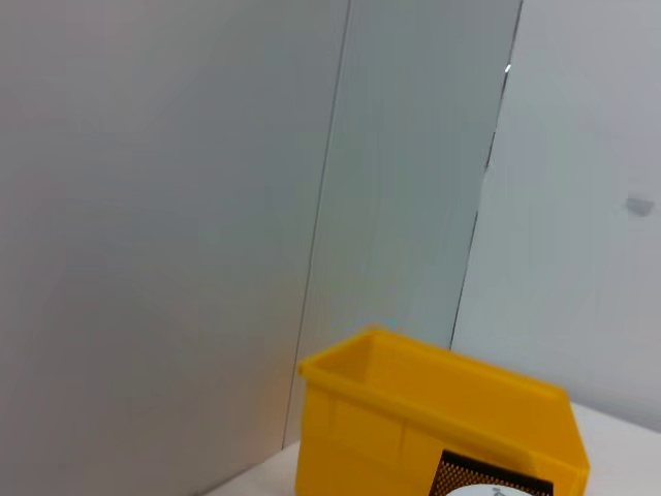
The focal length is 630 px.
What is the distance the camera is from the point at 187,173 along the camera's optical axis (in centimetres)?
42.8

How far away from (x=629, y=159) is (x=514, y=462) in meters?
0.527

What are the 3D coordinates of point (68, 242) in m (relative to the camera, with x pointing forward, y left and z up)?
(0.370, 0.149, 0.005)

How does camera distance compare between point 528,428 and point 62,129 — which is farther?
point 528,428

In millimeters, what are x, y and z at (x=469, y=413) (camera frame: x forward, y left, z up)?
(570, -131, -147)

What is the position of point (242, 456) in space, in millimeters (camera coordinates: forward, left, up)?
(554, 71, -180)

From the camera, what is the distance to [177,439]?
1.573 ft

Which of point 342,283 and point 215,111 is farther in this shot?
point 342,283

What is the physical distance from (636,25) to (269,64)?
21.63 inches

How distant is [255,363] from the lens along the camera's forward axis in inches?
21.23

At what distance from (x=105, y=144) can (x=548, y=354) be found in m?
0.698

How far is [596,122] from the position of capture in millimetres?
818

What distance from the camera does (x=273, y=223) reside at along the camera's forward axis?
51.6cm

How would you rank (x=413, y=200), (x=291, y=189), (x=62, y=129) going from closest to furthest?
(x=62, y=129)
(x=291, y=189)
(x=413, y=200)

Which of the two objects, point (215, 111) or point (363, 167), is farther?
point (363, 167)

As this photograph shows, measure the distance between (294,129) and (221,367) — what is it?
201mm

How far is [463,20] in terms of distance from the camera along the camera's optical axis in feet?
2.377

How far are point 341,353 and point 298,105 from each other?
0.708ft

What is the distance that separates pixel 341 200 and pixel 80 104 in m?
0.286

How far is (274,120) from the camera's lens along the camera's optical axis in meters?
0.488

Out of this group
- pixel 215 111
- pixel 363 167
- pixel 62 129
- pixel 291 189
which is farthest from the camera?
pixel 363 167

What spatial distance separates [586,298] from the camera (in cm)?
84.4

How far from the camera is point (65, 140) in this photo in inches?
13.91
